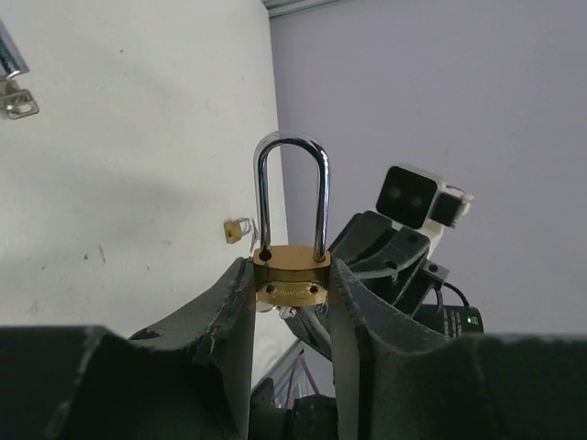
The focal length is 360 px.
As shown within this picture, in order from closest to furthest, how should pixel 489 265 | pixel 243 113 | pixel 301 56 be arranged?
pixel 243 113 < pixel 489 265 < pixel 301 56

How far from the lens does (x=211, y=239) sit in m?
0.466

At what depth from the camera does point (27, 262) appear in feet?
0.780

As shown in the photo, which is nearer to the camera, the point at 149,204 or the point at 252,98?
the point at 149,204

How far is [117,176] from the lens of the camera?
32.0 centimetres

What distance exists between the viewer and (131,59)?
35.0cm

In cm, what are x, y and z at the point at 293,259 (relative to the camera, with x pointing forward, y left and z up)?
(13.9, 0.0, -1.4)

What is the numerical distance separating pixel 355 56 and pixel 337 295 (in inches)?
29.54

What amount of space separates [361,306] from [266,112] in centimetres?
65.4

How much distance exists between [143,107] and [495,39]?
665 mm

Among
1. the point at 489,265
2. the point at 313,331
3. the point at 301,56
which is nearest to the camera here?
the point at 313,331

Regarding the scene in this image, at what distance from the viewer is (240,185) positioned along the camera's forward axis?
56.1 centimetres

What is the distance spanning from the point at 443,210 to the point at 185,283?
0.924ft

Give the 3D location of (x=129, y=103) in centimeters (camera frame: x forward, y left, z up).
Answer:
(34.2, 15.7, 11.6)

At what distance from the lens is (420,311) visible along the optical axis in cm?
29.0

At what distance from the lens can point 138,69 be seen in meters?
0.357

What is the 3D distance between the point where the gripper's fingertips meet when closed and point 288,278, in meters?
0.014

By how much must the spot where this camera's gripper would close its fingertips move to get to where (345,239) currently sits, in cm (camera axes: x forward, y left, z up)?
(8.7, -3.4, 0.8)

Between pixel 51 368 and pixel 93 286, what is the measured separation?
0.956ft

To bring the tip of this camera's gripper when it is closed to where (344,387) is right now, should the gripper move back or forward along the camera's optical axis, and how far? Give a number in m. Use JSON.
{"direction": "back", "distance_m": 0.046}

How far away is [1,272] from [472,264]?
2.351 feet

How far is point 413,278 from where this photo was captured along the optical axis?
0.248 m

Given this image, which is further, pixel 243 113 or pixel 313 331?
pixel 243 113

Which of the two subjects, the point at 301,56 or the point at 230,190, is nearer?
the point at 230,190

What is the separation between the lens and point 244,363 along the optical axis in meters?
0.113

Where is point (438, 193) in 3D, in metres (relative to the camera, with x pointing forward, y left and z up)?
(0.262, -0.106, 0.022)

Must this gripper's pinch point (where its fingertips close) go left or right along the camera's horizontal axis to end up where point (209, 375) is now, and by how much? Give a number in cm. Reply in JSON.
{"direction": "left", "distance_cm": 1.7}
